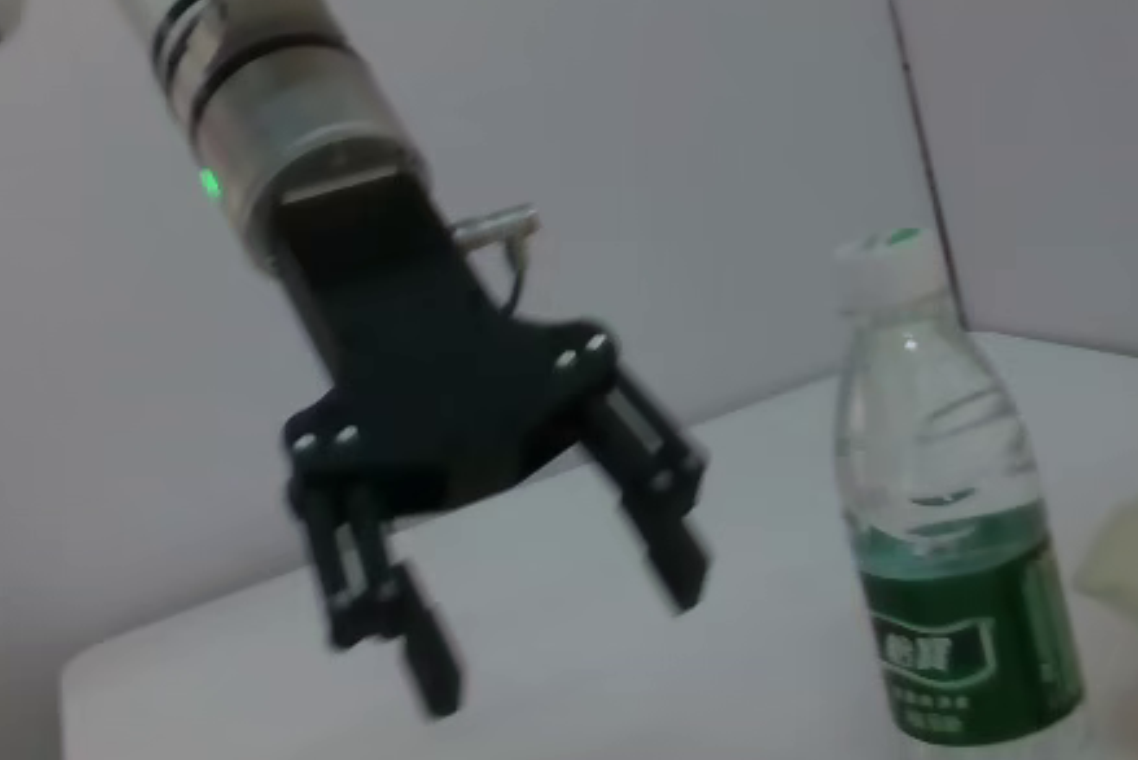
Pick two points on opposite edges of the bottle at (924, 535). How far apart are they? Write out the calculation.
Real span ~ 5.9 cm
Edge pixels: (850, 552), (1045, 508)
Span in the image = sqrt((1045 - 850)**2 + (552 - 508)**2) = 200 px
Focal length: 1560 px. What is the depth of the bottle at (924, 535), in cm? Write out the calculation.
Depth = focal length * real span / span in the image = 1560 * 5.9 / 200 = 46.0 cm
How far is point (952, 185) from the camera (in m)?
1.018
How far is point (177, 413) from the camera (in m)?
0.901
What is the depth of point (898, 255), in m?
0.455
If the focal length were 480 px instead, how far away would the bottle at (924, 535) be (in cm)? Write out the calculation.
Depth = focal length * real span / span in the image = 480 * 5.9 / 200 = 14.2 cm
